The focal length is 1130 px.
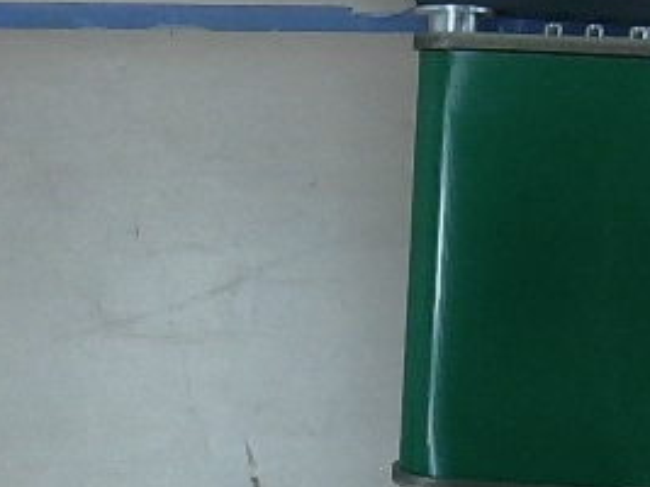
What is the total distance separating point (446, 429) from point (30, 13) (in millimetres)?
234

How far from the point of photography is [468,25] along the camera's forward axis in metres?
0.382

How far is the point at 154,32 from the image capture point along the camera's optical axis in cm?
46.1

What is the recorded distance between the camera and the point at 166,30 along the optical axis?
1.510 ft

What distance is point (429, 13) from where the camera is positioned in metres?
0.387

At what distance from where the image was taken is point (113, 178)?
46.8 cm

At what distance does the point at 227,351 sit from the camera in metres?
0.472

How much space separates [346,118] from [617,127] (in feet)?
0.390

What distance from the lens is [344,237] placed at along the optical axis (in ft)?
1.521

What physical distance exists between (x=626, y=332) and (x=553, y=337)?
0.083 ft

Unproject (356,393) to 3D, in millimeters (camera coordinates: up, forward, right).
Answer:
(-63, 470, 13)

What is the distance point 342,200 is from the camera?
46.2cm

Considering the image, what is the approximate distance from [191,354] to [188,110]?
0.100 metres

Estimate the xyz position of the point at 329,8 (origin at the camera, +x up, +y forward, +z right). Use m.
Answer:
(0.092, 0.455, 0.002)

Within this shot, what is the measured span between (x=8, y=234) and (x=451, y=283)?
19.3 cm

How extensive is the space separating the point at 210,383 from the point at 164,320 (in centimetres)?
3.3

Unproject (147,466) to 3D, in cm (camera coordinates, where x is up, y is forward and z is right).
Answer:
(-9.5, 47.9, -7.6)

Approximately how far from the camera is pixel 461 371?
0.392 m
